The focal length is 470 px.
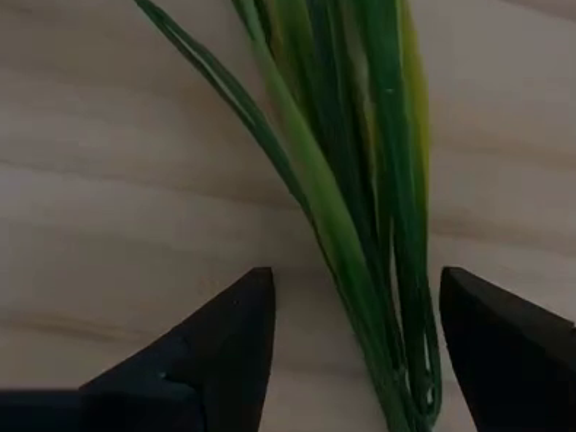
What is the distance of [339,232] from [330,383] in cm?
3.5

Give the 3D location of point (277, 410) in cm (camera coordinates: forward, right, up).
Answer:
(10.3, -0.2, -4.2)

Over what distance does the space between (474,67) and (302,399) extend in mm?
80

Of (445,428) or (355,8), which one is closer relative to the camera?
(355,8)

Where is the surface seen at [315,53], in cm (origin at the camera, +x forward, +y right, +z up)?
(9.0, 0.5, 3.1)

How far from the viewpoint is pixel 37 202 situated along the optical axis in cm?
9.2

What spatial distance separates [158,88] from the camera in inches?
3.58

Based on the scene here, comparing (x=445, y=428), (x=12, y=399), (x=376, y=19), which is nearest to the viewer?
(x=12, y=399)

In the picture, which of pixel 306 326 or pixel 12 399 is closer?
pixel 12 399

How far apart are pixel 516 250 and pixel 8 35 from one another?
0.366ft

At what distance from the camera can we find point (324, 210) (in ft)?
0.30

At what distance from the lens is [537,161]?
0.10 metres

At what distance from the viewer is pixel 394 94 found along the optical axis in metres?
0.09

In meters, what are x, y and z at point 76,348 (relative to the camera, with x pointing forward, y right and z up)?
(0.097, -0.042, -0.026)

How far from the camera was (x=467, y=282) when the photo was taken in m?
0.09

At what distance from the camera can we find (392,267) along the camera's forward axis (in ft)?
0.32

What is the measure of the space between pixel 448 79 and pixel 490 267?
4.2cm

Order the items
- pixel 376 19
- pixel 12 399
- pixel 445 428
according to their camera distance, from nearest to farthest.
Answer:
1. pixel 12 399
2. pixel 376 19
3. pixel 445 428

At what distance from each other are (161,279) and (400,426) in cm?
6.0

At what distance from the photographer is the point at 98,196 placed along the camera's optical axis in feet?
0.31

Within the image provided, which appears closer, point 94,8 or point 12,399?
point 12,399

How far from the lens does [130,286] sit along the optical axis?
9.6 centimetres

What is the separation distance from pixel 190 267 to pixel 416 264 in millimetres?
46
